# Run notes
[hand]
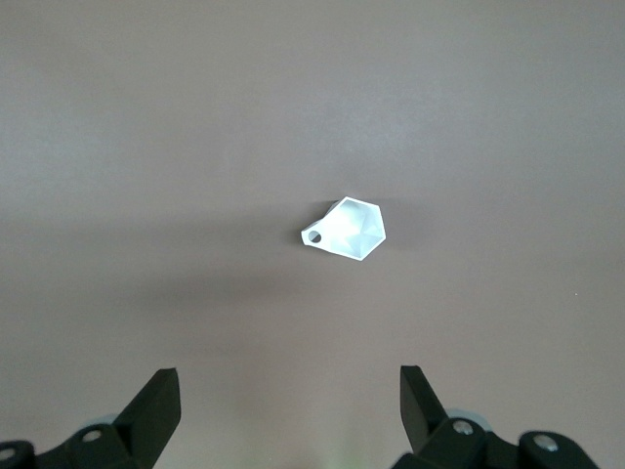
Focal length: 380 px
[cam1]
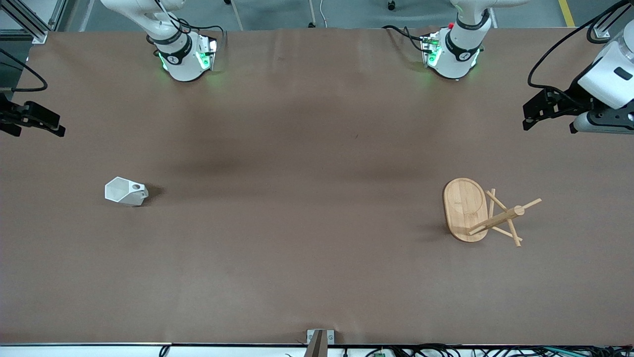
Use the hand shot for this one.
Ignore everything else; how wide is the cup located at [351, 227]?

0.098 m

